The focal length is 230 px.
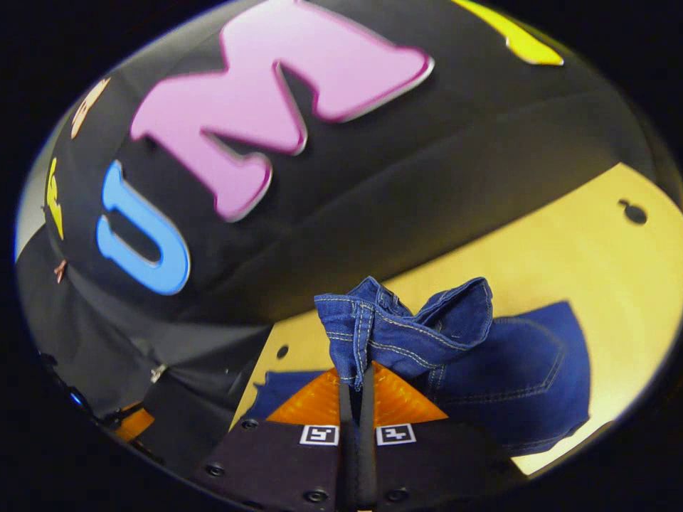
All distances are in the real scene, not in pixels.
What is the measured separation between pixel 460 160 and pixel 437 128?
0.073 m

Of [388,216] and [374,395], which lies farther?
[388,216]

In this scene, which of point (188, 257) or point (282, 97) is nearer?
point (282, 97)

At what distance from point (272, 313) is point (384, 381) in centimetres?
55.9

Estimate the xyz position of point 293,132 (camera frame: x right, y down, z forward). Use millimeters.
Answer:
(-73, -209, 291)

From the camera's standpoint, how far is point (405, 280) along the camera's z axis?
18.71 inches

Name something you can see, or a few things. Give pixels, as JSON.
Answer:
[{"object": "jeans", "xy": [405, 334]}]

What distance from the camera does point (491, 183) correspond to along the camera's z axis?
32.9cm

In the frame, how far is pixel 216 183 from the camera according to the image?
339 millimetres

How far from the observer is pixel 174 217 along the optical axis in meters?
0.378

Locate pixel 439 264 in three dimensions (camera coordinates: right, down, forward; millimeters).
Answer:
(201, 18, 439)

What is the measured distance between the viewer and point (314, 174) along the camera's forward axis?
0.338m

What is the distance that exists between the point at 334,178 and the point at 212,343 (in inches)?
27.15

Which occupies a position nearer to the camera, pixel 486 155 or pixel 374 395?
pixel 374 395

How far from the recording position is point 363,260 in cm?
46.9

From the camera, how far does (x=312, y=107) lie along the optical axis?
10.34 inches

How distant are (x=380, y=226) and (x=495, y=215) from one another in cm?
24.0

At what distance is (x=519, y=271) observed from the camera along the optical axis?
288 millimetres
